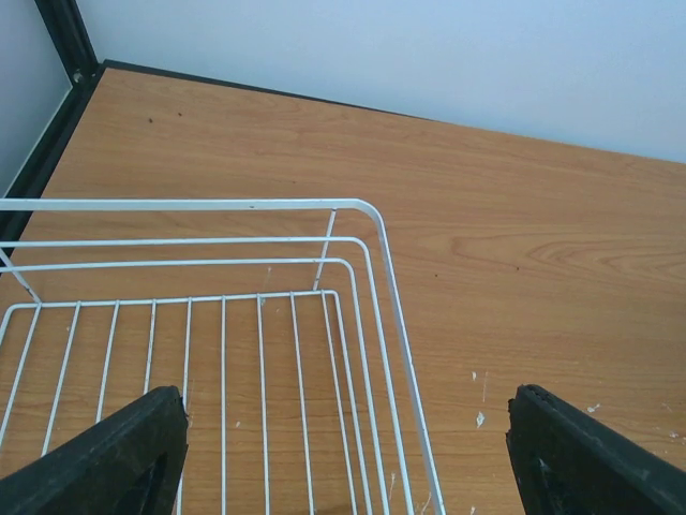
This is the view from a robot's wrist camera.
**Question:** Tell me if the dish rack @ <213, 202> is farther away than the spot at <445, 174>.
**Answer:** no

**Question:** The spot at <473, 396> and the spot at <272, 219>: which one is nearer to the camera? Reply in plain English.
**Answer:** Should be the spot at <473, 396>.

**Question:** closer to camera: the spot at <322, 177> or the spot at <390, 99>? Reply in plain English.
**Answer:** The spot at <322, 177>, I think.

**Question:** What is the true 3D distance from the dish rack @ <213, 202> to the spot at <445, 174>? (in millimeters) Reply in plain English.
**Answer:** About 318 mm.

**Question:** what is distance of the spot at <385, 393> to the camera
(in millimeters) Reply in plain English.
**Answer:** The camera is 365 mm from the spot at <385, 393>.

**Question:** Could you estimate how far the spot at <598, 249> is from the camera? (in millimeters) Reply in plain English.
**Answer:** Close to 495 mm.

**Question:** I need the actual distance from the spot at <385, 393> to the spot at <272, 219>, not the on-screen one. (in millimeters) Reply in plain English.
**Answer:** Just about 205 mm.

